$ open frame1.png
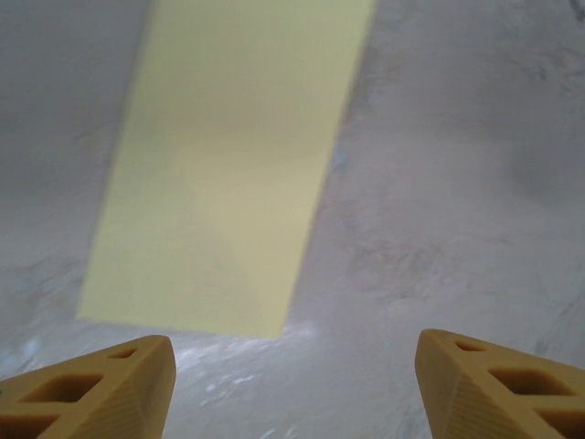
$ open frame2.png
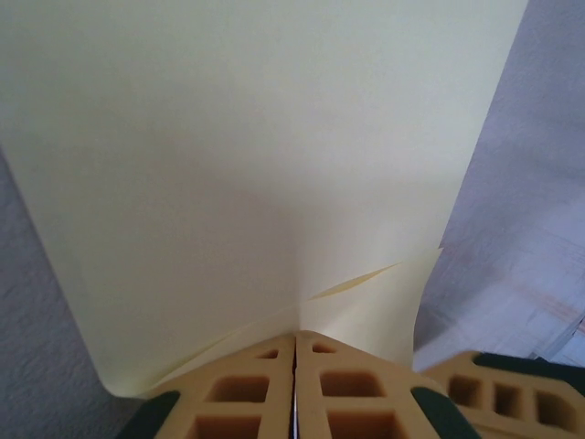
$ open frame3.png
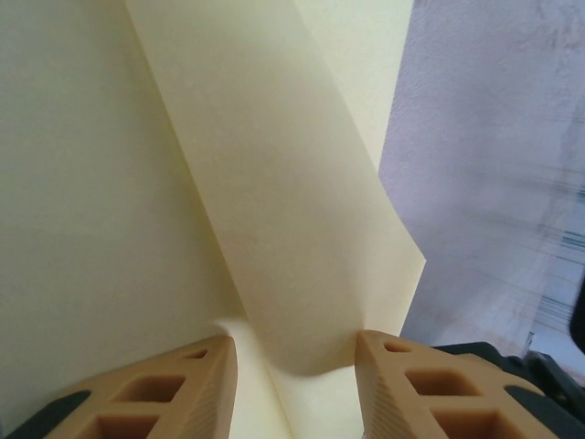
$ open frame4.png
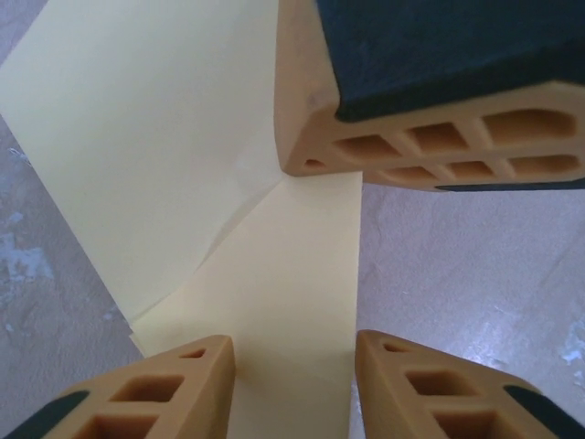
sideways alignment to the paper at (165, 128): Left: 50 millimetres
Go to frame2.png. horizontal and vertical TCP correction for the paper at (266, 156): Left: 5 millimetres and up: 54 millimetres
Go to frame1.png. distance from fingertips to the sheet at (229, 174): 103 millimetres
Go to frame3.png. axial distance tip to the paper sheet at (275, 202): 10 millimetres
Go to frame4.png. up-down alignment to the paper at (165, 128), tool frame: Up: 42 millimetres
